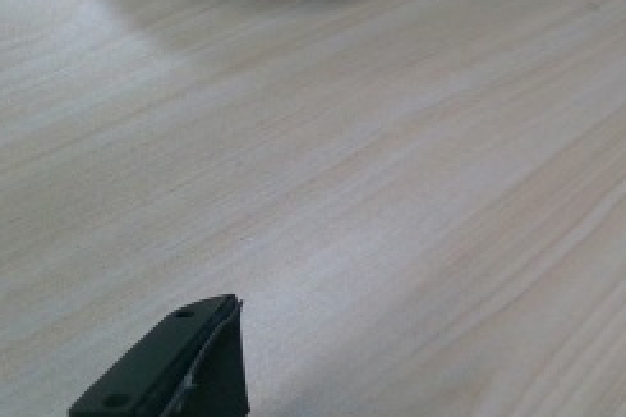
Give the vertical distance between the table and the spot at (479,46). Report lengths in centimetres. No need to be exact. 0 cm
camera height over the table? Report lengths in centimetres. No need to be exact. 13 cm
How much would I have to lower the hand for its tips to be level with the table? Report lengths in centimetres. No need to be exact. 3 cm
